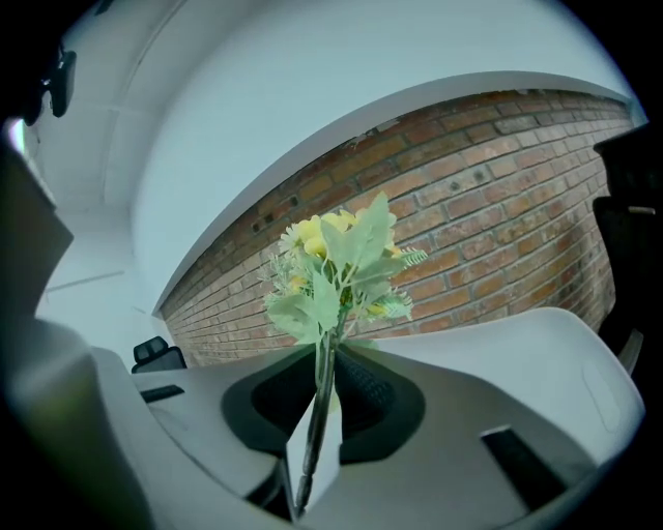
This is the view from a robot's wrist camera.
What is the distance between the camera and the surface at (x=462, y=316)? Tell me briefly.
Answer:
Roughly 36.1 centimeters from the viewpoint.
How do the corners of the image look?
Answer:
Dark, with fisheye distortion
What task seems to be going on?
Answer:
Handling a bunch of flowers
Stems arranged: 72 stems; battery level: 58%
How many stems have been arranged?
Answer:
72 stems have been arranged.
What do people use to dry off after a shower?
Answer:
A towel
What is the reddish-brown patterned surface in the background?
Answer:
It is a brick wall.
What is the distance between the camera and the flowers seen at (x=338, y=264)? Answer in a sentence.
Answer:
It's roughly 10.9 centimeters from the lens.
